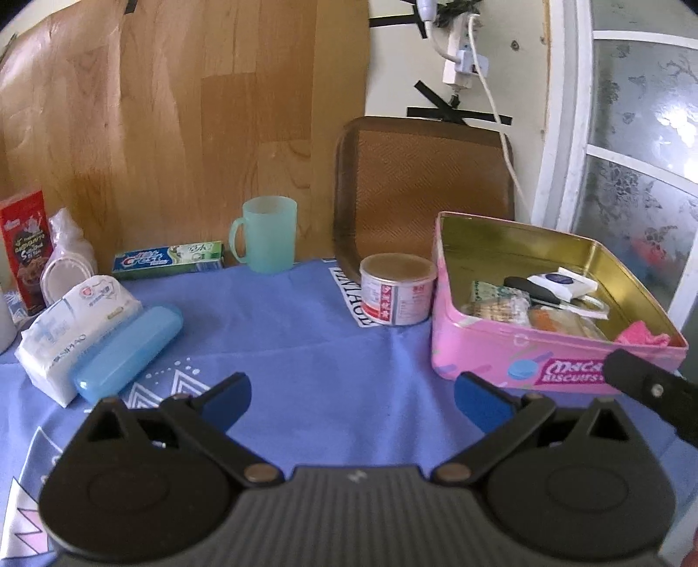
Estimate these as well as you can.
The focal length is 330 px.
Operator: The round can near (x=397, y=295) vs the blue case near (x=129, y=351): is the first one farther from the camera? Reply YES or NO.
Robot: YES
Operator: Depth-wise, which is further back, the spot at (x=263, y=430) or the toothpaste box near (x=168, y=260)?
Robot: The toothpaste box near (x=168, y=260)
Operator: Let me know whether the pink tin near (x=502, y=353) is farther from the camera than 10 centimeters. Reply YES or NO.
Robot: YES
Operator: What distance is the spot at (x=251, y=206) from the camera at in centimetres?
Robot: 44.7 centimeters
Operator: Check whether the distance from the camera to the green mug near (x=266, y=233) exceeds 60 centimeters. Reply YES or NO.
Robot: NO
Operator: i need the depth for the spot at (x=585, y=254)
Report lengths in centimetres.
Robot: 46.6 centimeters
